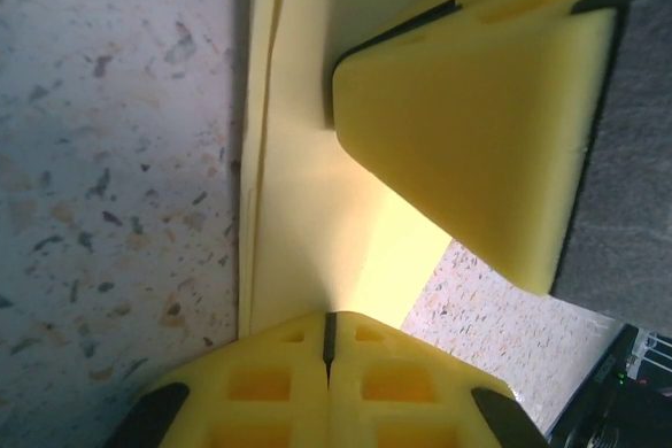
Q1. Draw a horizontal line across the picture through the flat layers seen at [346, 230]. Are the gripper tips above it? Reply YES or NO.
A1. NO.

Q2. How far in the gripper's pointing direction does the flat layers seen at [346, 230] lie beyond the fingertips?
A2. 0.8 centimeters.

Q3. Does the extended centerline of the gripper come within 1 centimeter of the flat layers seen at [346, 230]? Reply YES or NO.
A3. NO.

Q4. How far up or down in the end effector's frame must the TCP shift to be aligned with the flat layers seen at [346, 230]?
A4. 2.1 centimeters up.

